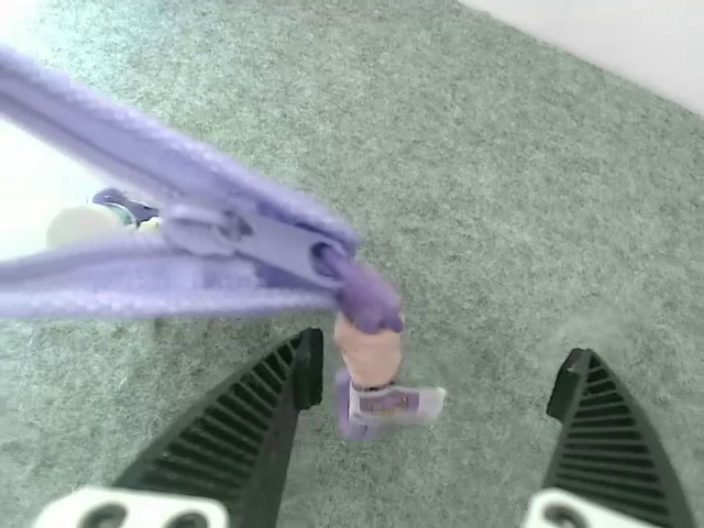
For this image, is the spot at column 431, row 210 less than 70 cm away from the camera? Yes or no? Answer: Yes
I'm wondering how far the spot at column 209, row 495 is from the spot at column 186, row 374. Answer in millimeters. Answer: 181
